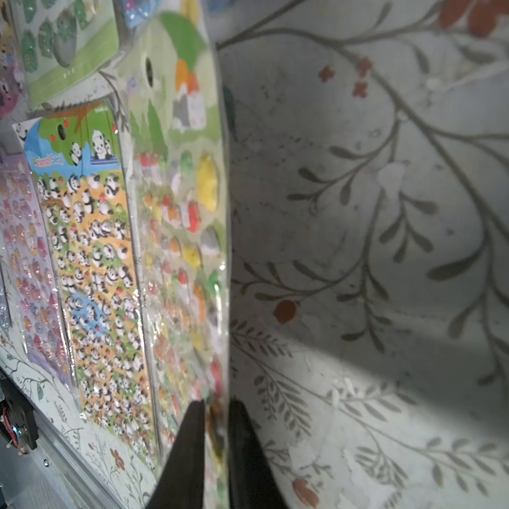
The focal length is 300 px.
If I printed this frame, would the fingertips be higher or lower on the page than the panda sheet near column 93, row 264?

lower

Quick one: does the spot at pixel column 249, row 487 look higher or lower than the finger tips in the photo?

lower

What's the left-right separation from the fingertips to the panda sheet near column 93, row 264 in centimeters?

8.4 centimetres left

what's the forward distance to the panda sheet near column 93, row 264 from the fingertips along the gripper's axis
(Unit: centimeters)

10.6 centimetres

